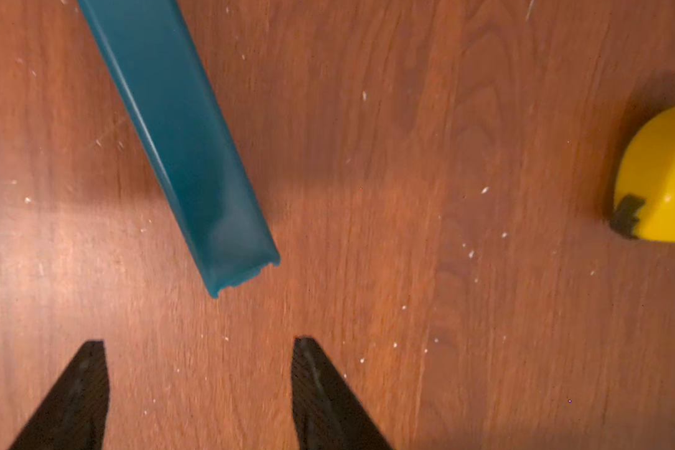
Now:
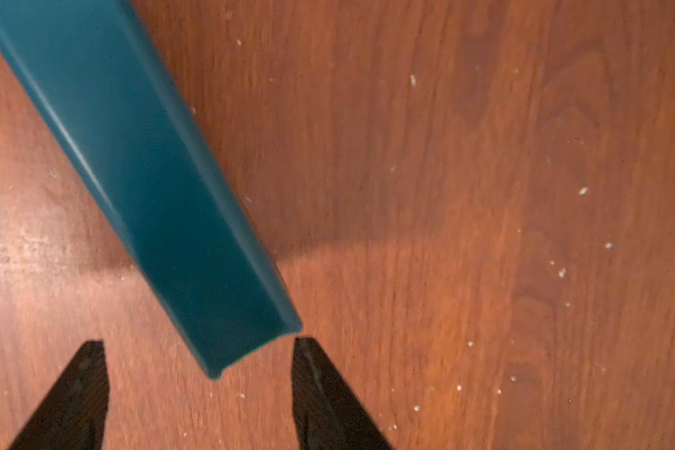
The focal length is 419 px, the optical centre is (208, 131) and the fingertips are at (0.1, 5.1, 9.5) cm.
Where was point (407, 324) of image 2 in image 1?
[356, 287]
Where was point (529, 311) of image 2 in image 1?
[448, 283]
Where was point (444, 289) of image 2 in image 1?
[384, 260]
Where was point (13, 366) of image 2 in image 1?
[46, 300]
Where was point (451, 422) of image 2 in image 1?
[389, 375]
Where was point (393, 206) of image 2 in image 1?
[348, 190]
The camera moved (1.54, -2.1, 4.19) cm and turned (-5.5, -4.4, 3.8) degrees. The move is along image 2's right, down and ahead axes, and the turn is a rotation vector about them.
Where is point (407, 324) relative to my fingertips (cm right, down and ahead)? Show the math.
In image 1: (356, 287)
Lens distortion: small
Without the rotation = (356, 287) rotated by (5.5, 4.4, -3.8) degrees = (397, 236)
Parallax in y = 236 - 324 = -88 px
Pixels from centre = 236 - 131 = 105 px
Depth = (focal length * move down - pixels from centre * move ahead) / parallax = (419 * (-2.1) - 105 * 4.19) / (-88) = (-879.9 - 439.95) / (-88) = -1319.85 / (-88) = 15.0 cm
Right of the camera: about 7.1 cm
Down from the camera: about 6.5 cm
From the fingertips = (right, down, depth) - fingertips = (7.1, 6.5, 15.0) - (0.1, 5.1, 9.5) = (7.0, 1.4, 5.5) cm
If I closed now, would that point be between the fingertips? no
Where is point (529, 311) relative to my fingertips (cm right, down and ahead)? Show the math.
In image 1: (448, 283)
Lens distortion: small
Without the rotation = (448, 283) rotated by (5.5, 4.4, -3.8) degrees = (494, 228)
Parallax in y = 228 - 311 = -83 px
Pixels from centre = 228 - 131 = 97 px
Depth = (focal length * move down - pixels from centre * move ahead) / parallax = (419 * (-2.1) - 97 * 4.19) / (-83) = (-879.9 - 406.43) / (-83) = -1286.33 / (-83) = 15.5 cm
Right of the camera: about 11.9 cm
Down from the camera: about 6.2 cm
From the fingertips = (right, down, depth) - fingertips = (11.9, 6.2, 15.5) - (0.1, 5.1, 9.5) = (11.8, 1.1, 6.0) cm
If I closed now, would that point be between the fingertips? no
